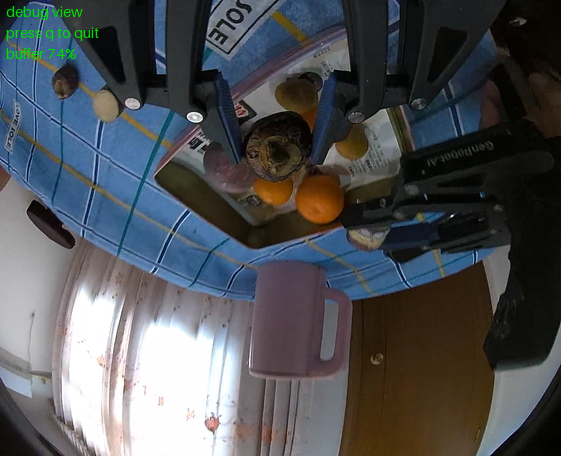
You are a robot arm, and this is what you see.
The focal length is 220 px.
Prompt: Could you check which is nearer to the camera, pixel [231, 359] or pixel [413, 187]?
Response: pixel [413, 187]

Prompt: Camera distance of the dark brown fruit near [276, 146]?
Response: about 10.4 centimetres

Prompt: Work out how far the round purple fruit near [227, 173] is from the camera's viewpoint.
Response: about 15.6 centimetres

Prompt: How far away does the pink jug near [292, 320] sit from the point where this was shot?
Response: about 32.6 centimetres

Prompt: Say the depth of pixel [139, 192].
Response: about 25.2 centimetres

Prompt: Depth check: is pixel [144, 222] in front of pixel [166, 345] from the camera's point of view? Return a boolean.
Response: true

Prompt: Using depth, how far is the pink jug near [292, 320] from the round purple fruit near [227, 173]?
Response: about 27.4 centimetres

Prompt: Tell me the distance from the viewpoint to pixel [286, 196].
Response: about 19.7 centimetres

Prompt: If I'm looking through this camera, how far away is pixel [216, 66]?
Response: about 12.7 centimetres

